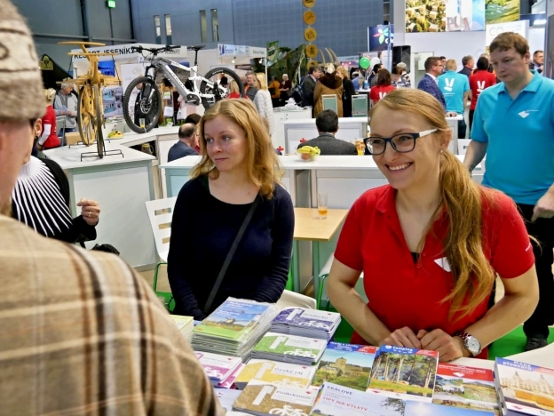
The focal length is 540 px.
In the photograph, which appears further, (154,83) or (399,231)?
(154,83)

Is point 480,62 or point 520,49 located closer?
point 520,49

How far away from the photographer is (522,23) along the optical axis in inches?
437

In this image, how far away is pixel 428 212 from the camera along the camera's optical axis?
5.53 feet

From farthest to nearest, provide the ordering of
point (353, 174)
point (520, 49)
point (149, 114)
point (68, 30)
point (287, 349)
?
1. point (68, 30)
2. point (149, 114)
3. point (353, 174)
4. point (520, 49)
5. point (287, 349)

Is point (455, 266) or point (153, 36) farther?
point (153, 36)

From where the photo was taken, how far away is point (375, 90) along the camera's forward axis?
26.8ft

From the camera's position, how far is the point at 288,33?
62.1 feet

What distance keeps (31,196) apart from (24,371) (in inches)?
71.5

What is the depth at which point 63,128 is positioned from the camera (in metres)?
9.35

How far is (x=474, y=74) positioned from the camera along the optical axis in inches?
323

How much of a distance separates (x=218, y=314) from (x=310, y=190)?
2604mm

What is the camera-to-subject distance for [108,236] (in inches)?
181

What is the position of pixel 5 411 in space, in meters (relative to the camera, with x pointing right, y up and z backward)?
(-0.22, -0.16, -0.44)

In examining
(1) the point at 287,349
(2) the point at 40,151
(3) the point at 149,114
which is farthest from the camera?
(3) the point at 149,114

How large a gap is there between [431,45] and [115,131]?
19.0ft

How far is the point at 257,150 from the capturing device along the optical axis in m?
2.36

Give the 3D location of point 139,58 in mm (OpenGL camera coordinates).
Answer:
(-2255, 2461, -8964)

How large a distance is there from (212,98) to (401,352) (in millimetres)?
7902

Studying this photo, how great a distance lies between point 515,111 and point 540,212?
55cm

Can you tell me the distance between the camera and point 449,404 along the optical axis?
1202 mm

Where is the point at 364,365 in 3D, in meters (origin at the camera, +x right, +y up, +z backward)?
(0.22, -0.40, -1.36)

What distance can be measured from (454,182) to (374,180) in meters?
2.26
